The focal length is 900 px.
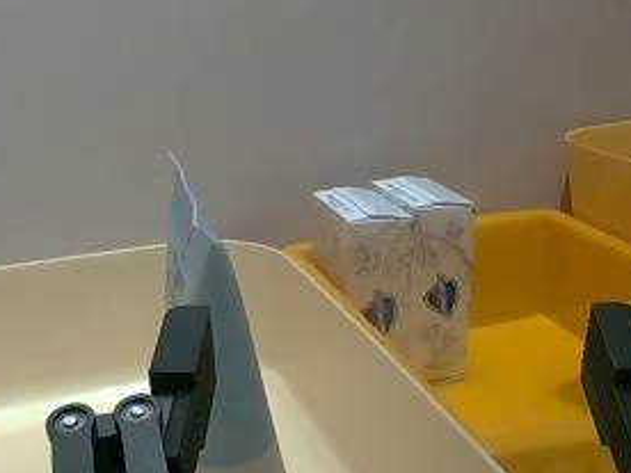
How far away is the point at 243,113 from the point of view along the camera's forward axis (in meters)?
0.494

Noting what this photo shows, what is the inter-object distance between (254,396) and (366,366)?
0.150 meters

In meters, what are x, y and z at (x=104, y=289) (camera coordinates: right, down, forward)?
(-0.112, 0.027, 0.489)

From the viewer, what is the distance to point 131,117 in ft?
1.561

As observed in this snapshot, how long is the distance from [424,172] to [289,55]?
0.111 metres

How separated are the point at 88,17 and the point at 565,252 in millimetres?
301

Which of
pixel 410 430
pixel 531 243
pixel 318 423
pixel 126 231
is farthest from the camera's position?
pixel 531 243

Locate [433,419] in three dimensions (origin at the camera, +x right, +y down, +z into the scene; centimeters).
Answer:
(4.1, 6.3, 31.4)

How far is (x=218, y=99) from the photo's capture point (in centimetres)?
48.7

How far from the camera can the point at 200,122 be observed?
1.601 ft

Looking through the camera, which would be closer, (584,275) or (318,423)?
(318,423)

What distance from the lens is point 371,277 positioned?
453 millimetres

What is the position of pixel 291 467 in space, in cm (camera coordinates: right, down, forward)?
(-1.0, 10.2, 41.1)

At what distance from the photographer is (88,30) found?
457 millimetres

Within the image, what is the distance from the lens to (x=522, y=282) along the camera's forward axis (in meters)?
0.557

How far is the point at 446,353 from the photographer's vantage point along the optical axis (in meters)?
0.480

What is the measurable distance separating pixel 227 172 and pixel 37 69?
0.113 m

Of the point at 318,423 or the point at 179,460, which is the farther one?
the point at 318,423

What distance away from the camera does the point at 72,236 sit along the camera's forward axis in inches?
19.06

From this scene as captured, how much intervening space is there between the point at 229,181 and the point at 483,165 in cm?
15.9

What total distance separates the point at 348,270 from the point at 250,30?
142mm

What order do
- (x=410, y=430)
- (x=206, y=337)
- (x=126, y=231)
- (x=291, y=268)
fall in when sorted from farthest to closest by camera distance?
(x=126, y=231), (x=291, y=268), (x=410, y=430), (x=206, y=337)

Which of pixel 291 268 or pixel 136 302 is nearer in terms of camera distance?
pixel 291 268
